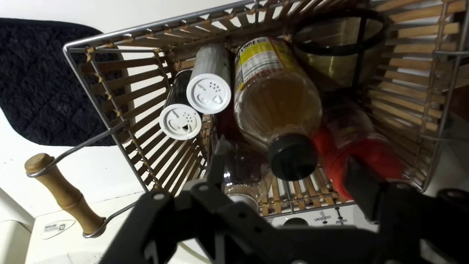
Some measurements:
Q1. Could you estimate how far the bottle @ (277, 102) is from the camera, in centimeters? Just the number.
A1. 20.2

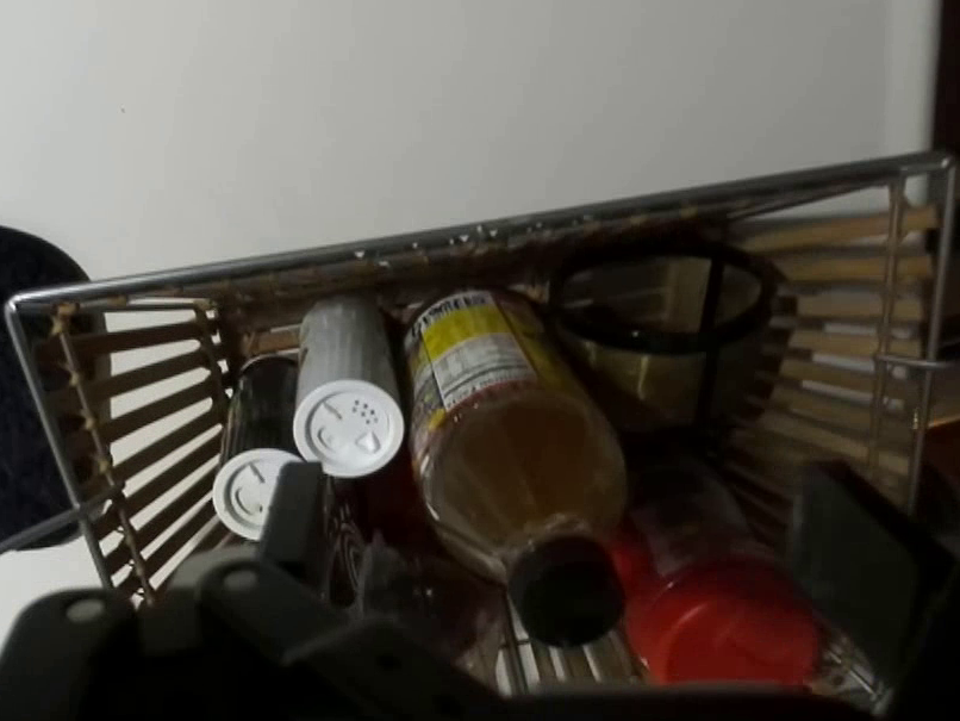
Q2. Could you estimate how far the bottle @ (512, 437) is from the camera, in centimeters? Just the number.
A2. 28.5

